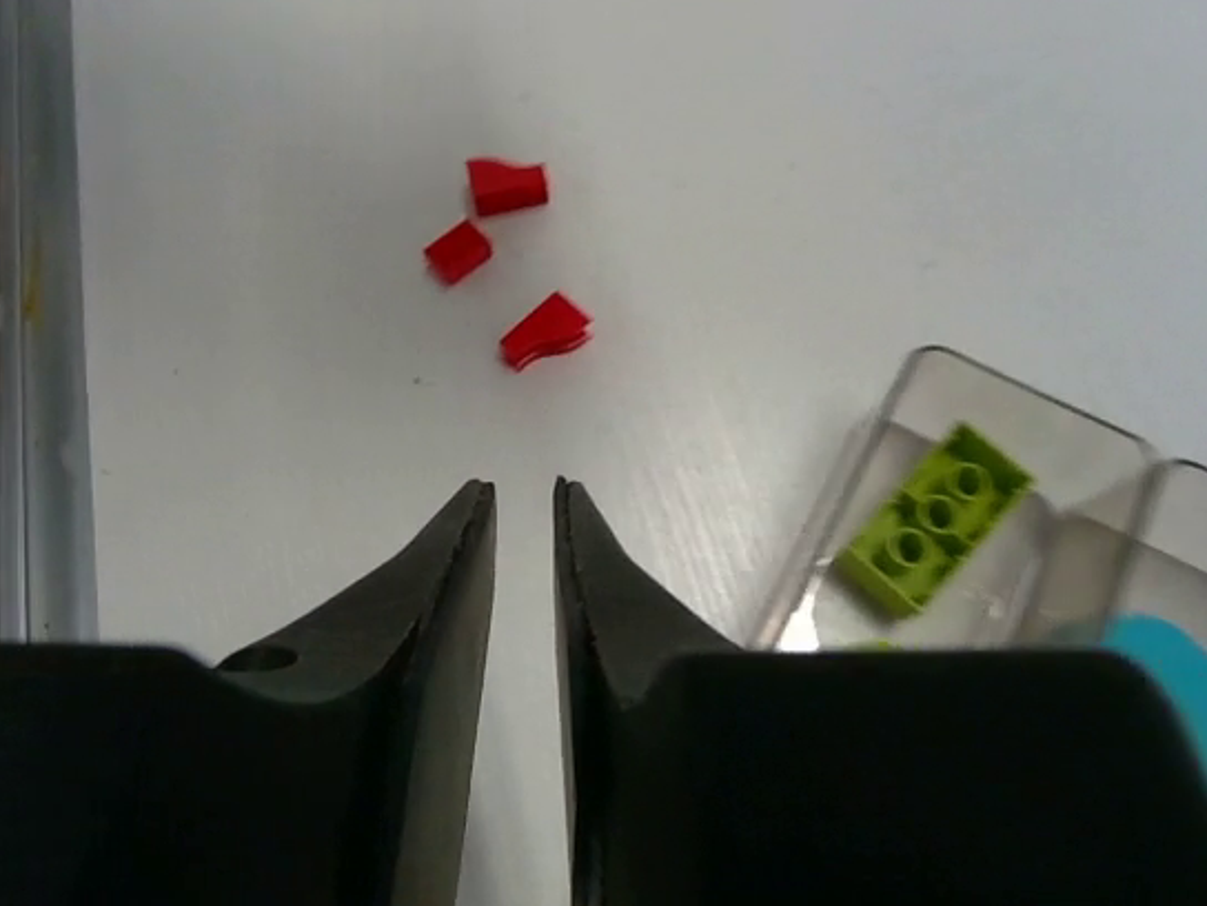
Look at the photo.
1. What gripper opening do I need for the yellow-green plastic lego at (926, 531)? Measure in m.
0.031 meters, roughly.
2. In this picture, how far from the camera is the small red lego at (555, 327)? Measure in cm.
That's 33.3 centimeters.
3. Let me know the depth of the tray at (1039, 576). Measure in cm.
That's 30.6 centimeters.
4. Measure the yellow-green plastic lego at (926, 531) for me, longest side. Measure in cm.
It comes to about 6.7 centimeters.
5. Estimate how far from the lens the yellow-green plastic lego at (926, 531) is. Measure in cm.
The yellow-green plastic lego at (926, 531) sits about 29.1 centimeters away.
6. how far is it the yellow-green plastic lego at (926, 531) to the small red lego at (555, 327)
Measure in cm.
About 15.0 centimeters.
